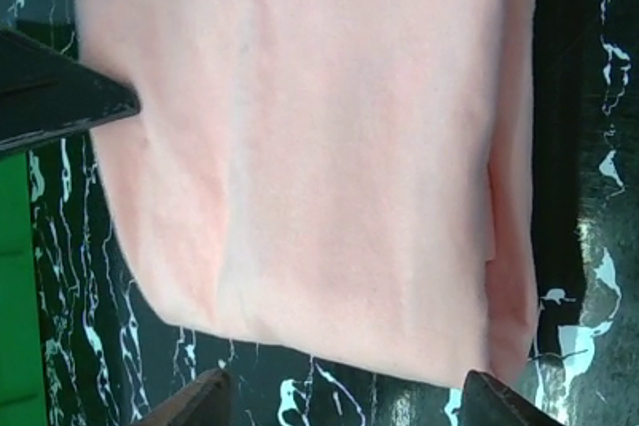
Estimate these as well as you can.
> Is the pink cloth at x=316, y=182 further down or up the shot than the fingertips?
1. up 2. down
1
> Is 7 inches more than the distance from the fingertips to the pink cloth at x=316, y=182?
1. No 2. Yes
2
